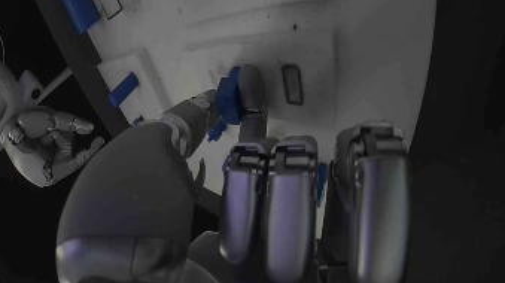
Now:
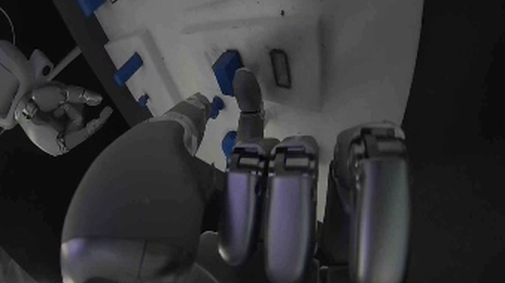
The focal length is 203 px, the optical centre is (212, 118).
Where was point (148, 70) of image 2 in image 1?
[144, 91]
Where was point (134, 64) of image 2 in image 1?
[129, 85]
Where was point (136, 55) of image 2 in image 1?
[131, 76]
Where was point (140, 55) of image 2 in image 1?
[136, 76]
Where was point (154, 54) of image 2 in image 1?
[151, 74]
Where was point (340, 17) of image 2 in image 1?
[354, 29]
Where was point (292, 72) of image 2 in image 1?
[305, 88]
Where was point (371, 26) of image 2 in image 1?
[385, 37]
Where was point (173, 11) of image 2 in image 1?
[174, 27]
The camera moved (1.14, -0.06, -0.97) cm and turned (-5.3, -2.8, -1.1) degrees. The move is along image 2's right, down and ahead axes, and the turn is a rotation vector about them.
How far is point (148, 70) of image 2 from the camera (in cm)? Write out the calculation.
Match in image 1: (144, 91)
Lens distortion: too large to triangulate
Depth ≈ 24.6 cm
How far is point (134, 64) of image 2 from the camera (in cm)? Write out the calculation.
Match in image 1: (129, 85)
Lens distortion: too large to triangulate
Depth ≈ 23.3 cm
